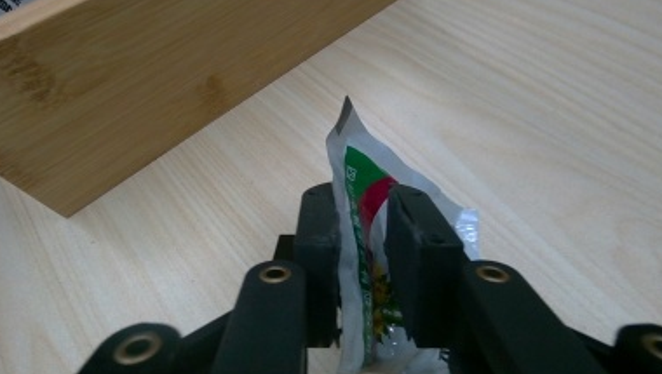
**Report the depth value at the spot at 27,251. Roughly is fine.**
About 16 cm.

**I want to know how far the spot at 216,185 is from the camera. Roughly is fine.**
About 17 cm.

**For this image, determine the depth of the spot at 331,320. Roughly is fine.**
About 8 cm.

